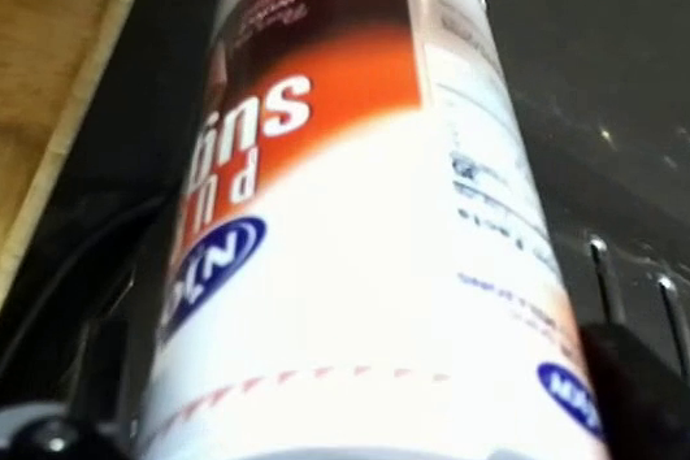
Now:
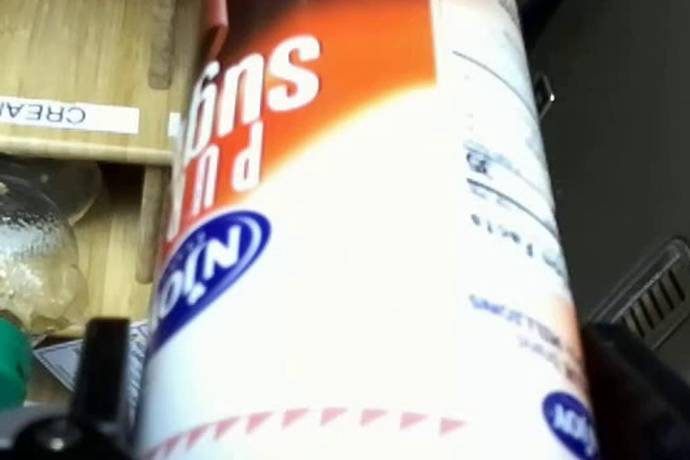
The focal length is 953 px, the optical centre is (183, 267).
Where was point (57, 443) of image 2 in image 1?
on the gripper
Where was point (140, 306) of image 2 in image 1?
out of view
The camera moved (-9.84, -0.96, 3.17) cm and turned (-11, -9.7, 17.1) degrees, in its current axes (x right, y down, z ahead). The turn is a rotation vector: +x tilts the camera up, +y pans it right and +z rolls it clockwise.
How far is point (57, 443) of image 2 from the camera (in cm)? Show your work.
Same point in image 1: it moves with the camera, so can't triangulate
Depth by eye ≈ 11.5 cm
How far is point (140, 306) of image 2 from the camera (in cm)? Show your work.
Same point in image 1: out of view, so can't triangulate
Depth by eye ≈ 36.0 cm
